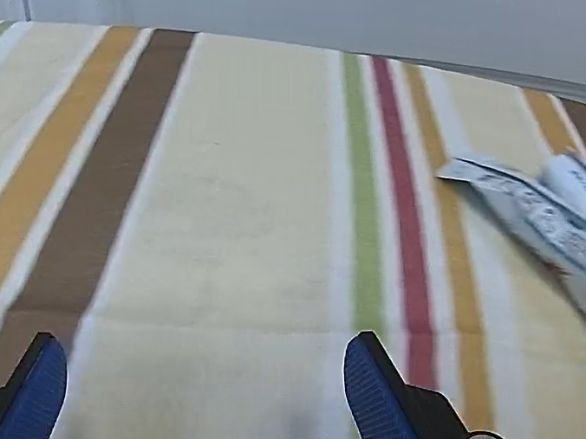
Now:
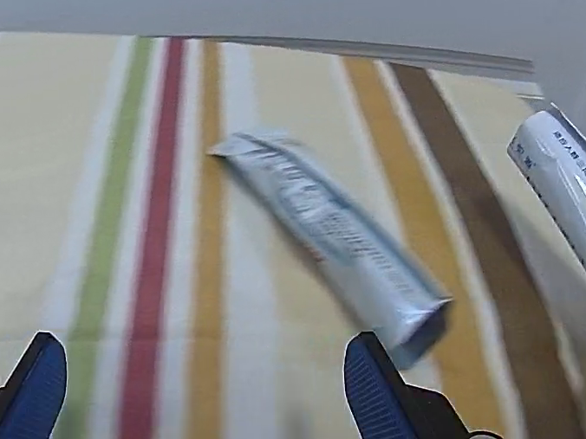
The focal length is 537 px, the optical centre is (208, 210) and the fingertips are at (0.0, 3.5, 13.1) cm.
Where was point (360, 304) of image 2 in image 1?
out of view
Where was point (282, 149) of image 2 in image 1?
[510, 175]
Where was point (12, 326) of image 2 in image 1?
[296, 319]
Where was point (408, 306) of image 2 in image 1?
out of view
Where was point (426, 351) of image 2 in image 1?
out of view
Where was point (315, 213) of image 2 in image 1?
[559, 233]
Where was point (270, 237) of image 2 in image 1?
[506, 251]
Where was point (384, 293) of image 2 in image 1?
out of view
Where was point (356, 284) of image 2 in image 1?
out of view
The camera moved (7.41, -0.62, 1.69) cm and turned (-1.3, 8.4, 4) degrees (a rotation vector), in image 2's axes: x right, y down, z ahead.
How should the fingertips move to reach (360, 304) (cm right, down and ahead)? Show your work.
In image 1: out of view, so can't triangulate
Estimated depth ≈ 17.0 cm
Right of the camera ≈ 5.0 cm
Down from the camera ≈ 3.1 cm
From the fingertips = (right, down, depth) − fingertips = (5.0, 3.1, 17.0) − (0.0, 3.5, 13.1) = (5.0, -0.4, 3.9) cm
Would the fingertips close on that exact spot? no
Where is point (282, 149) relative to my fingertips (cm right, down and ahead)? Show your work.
In image 1: (510, 175)
Lens distortion: too large to triangulate
Estimated depth ≈ 22.2 cm
Right of the camera = (x − centre x) × depth ÷ focal length = (282 − 208) × 22.2 ÷ 537 = 3.1 cm
Down from the camera = (y − centre y) × depth ÷ focal length = (149 − 210) × 22.2 ÷ 537 = -2.5 cm
From the fingertips = (right, down, depth) − fingertips = (3.1, -2.5, 22.2) − (0.0, 3.5, 13.1) = (3.1, -6.0, 9.1) cm
Would the fingertips close on that exact spot? no
